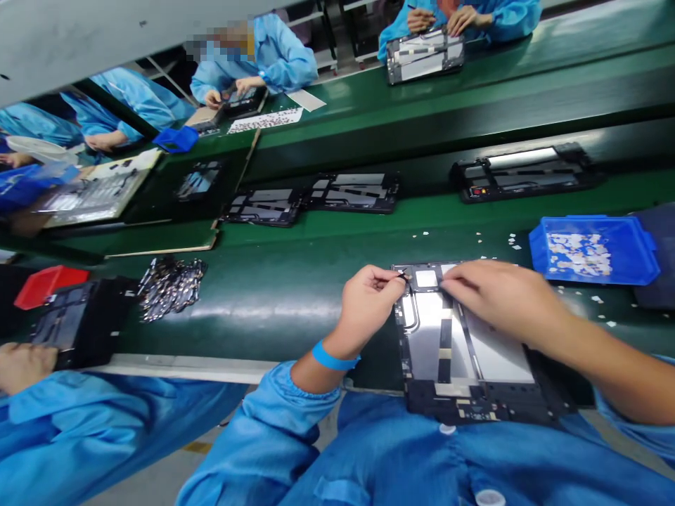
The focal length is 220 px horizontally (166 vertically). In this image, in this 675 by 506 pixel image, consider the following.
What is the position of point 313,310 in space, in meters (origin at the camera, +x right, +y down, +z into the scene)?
(-0.048, 0.154, 0.457)

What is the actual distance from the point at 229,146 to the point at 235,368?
36.95 inches

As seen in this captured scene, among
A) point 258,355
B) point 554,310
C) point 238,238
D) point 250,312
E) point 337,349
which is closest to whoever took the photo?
point 554,310

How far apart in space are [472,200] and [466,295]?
34.2 cm

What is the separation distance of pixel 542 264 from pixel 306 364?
1.342 feet

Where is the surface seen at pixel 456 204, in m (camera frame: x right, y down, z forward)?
(0.270, -0.145, 0.485)

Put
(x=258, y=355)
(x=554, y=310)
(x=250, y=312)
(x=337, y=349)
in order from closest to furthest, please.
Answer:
1. (x=554, y=310)
2. (x=337, y=349)
3. (x=258, y=355)
4. (x=250, y=312)

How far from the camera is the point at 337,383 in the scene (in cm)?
31.2

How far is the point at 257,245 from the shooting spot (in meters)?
0.597

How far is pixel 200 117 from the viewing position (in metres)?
1.024

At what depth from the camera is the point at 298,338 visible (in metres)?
0.439

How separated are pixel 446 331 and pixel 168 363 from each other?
0.590 metres

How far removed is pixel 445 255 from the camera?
1.420 ft

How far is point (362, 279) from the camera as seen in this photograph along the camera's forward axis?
299 mm

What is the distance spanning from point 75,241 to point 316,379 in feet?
3.559

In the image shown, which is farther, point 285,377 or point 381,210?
point 381,210

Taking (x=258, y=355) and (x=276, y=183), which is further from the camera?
(x=276, y=183)

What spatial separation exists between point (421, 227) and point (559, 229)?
0.808ft

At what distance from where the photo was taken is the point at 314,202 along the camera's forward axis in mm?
585

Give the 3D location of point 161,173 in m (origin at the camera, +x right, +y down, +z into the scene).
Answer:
(-0.680, -0.407, 0.921)

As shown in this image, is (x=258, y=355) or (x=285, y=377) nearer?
(x=285, y=377)

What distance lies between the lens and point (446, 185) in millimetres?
517

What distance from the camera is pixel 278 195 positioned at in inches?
25.44
